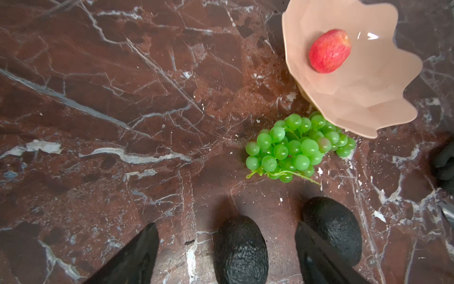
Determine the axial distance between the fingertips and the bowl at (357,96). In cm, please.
22.4 centimetres.

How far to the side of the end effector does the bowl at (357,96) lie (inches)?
9.4 inches to the right.

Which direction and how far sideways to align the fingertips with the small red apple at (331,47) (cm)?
16.5 centimetres to the right.

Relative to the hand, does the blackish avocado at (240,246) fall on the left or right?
Right.

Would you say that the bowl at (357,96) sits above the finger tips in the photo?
Yes.

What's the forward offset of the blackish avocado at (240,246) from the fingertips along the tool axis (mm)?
37 millimetres.

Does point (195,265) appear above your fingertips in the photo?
No.

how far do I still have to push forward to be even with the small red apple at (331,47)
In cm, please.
21.3 centimetres.

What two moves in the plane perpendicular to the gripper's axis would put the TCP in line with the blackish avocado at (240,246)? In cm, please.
1.5 centimetres to the right and 7.0 centimetres down.

